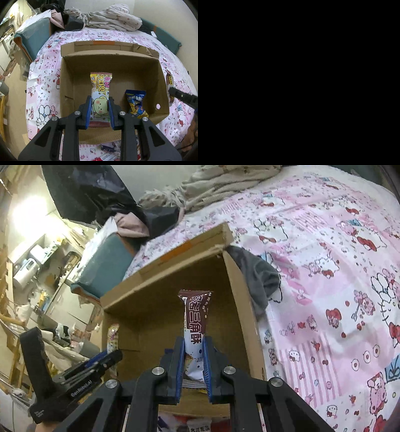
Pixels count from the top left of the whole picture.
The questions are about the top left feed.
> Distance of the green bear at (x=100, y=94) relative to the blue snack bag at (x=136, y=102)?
14.0 cm.
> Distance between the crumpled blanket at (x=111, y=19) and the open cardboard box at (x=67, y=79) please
87.7 cm.
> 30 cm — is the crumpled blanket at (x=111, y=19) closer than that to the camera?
Nope.
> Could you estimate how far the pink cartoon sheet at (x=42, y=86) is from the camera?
25.2 cm.
